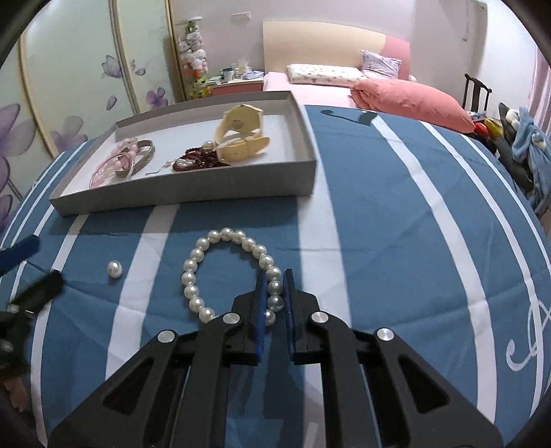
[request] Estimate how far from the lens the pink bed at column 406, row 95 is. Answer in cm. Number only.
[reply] 77.7
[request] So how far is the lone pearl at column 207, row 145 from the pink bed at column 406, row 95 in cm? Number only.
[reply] 109.1
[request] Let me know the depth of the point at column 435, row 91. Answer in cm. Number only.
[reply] 79.8
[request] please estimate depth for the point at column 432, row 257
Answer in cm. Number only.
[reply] 13.1
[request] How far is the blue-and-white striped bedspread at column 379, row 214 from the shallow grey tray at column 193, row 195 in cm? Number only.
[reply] 15.5
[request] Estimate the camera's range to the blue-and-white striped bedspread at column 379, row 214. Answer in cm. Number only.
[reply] 16.1
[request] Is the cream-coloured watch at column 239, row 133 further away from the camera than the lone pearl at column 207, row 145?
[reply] yes
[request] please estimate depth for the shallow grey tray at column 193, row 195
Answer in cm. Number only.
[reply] 16.7
